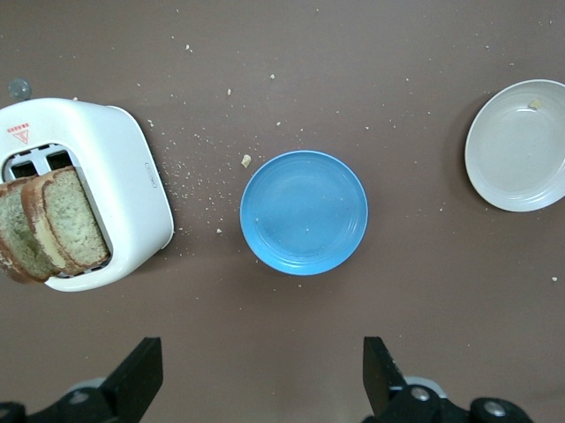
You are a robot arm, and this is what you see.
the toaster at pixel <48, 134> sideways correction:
left by 0.25 meters
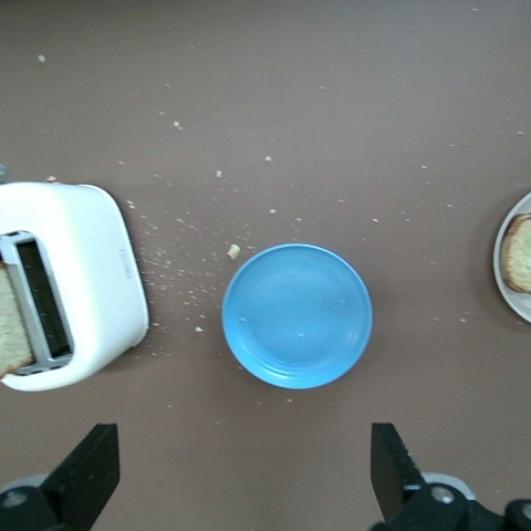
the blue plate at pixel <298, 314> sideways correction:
right by 0.04 meters
